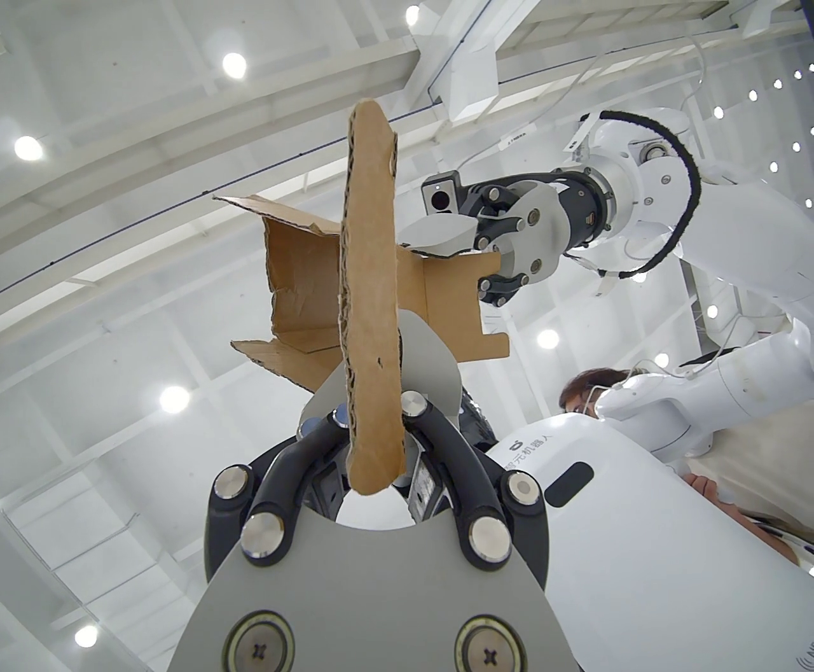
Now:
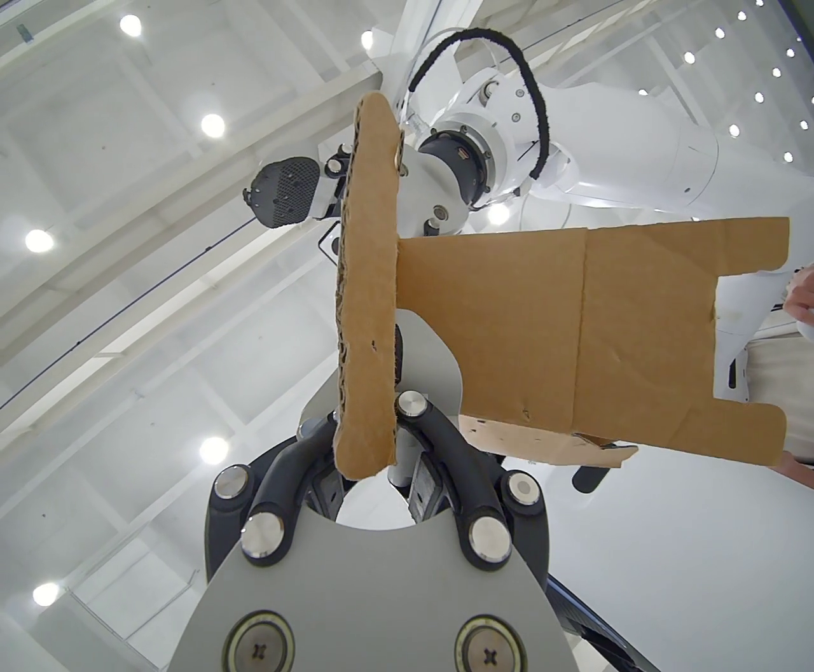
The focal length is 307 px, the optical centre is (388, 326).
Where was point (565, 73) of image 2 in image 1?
[599, 97]
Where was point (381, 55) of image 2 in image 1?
[424, 33]
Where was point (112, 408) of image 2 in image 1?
[76, 337]
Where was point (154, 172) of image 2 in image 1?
[163, 101]
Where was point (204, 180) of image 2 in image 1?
[214, 120]
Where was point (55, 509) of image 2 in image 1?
[1, 429]
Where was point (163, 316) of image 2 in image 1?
[145, 253]
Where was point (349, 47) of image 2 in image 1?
[392, 17]
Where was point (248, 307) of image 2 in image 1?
[235, 261]
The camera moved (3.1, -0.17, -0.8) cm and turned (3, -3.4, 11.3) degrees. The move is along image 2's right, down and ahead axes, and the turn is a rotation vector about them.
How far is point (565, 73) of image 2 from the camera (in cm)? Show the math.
In image 1: (599, 97)
Lens distortion: too large to triangulate
Depth by eye ≈ 378.8 cm
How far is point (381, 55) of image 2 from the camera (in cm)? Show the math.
In image 1: (424, 33)
Lens distortion: too large to triangulate
Depth by eye ≈ 298.5 cm
